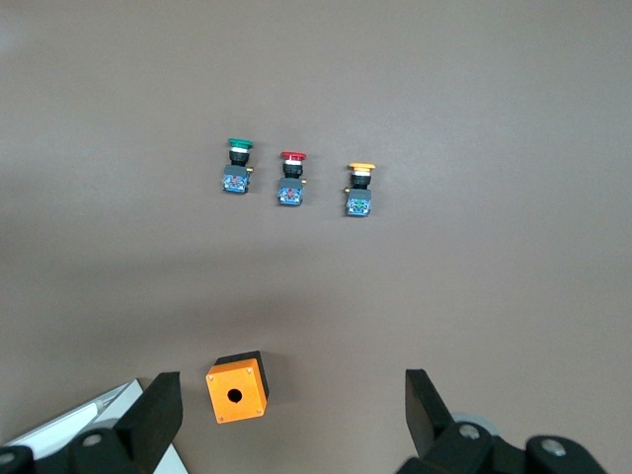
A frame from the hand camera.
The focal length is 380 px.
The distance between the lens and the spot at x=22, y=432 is 64 centimeters.
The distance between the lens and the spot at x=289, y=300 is 61 centimeters.
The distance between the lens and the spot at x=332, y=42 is 56 centimeters.
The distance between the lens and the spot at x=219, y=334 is 61 centimeters.
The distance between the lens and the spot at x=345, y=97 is 57 centimeters.
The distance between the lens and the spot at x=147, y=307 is 61 centimeters.
